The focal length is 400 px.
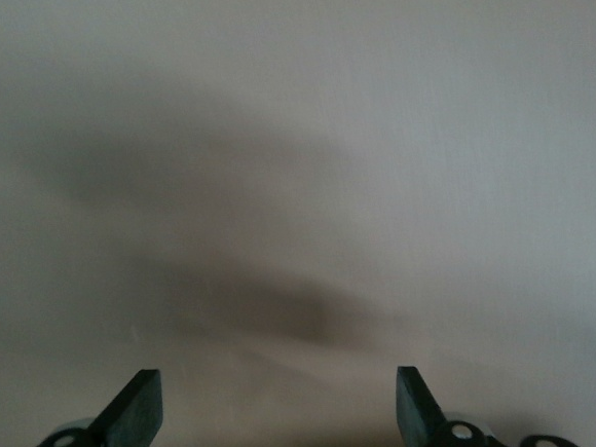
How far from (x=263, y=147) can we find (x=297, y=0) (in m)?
0.06

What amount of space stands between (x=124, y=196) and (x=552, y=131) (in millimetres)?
195

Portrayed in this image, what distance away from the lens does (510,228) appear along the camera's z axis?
185 mm

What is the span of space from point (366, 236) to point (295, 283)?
0.133ft

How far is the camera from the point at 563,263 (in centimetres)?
18.9

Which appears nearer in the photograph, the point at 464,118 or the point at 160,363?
the point at 464,118

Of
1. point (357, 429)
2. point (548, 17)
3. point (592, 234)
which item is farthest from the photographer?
point (357, 429)

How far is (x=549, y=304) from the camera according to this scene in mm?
193

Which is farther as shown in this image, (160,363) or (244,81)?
(160,363)

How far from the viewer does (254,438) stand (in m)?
0.21

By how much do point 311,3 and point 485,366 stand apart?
191 mm

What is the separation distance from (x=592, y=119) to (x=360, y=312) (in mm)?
137

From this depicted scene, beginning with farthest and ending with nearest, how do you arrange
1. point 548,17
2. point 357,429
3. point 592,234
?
point 357,429
point 592,234
point 548,17

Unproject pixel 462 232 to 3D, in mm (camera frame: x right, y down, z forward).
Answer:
(78, 4, 186)

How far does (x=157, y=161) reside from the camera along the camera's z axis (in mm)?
179

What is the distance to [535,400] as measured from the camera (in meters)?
0.20

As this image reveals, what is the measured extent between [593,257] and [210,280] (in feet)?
0.61

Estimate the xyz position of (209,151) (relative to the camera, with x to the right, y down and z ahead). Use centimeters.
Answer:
(-3.9, -3.2, 17.8)

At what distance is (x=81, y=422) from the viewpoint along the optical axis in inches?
8.06

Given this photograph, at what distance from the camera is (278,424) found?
20.9 cm

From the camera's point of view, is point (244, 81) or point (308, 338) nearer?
point (244, 81)

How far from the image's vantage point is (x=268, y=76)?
0.17m

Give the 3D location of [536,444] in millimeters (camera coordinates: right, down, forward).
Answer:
(59, 54, 95)
